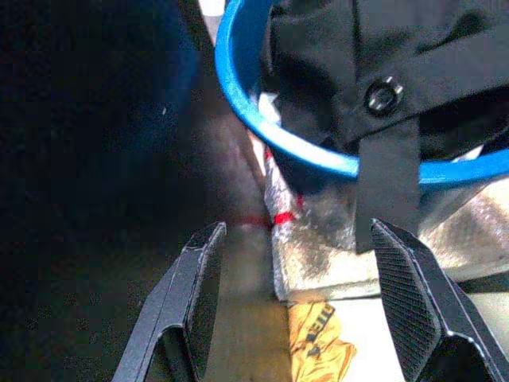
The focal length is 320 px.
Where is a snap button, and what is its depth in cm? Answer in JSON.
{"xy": [383, 96], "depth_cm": 19.1}
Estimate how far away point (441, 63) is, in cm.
17.8
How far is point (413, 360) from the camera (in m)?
0.080
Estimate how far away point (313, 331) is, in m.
0.616
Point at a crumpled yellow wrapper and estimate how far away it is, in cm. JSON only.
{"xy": [321, 345], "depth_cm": 61.9}
